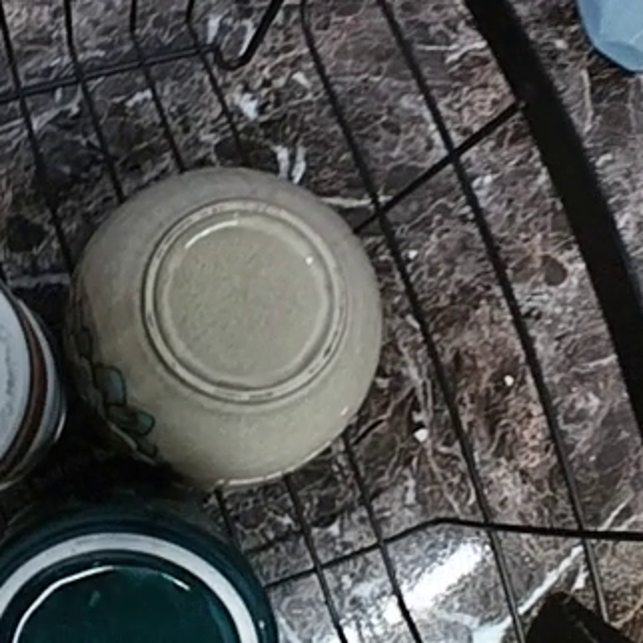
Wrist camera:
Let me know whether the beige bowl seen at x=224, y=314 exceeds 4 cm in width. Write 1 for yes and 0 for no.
1
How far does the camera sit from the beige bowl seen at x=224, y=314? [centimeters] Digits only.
19.1
